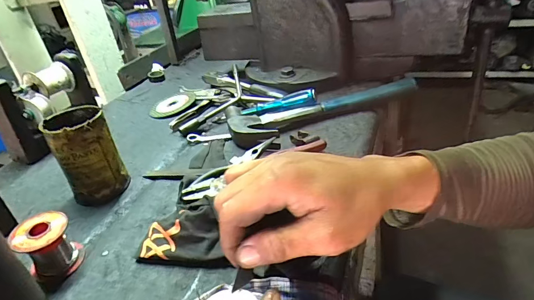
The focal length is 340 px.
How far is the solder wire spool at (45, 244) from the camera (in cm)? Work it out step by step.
Opposite edges: (28, 218), (71, 274)
True size parallel to the image plane ≈ 7.6 cm
Apparent size = √((71 - 28)² + (274 - 218)²) = 71 px
Depth = focal length × true size / apparent size = 340 × 7.6 / 71 = 36.4 cm
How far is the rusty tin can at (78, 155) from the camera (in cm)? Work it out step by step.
Opposite edges: (66, 109), (105, 203)
True size parallel to the image plane ≈ 13.8 cm
Apparent size = √((105 - 66)² + (203 - 109)²) = 102 px
Depth = focal length × true size / apparent size = 340 × 13.8 / 102 = 46.0 cm
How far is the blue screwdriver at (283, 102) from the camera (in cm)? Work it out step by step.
Opposite edges: (241, 113), (315, 95)
True size parallel to the image plane ≈ 13.1 cm
Apparent size = √((315 - 241)² + (113 - 95)²) = 76 px
Depth = focal length × true size / apparent size = 340 × 13.1 / 76 = 58.6 cm
